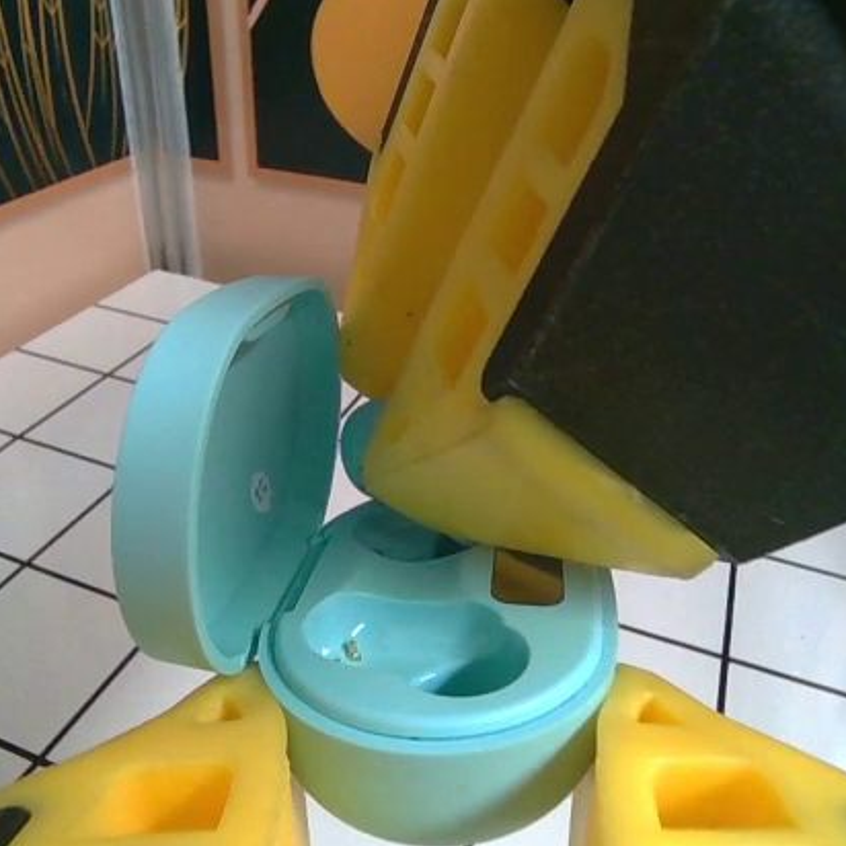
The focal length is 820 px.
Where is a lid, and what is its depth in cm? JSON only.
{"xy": [228, 434], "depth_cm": 9.0}
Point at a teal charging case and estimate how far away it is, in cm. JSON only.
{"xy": [438, 668], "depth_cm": 8.8}
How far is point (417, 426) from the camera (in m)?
0.085
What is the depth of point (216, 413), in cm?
8.6
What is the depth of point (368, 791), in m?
0.078
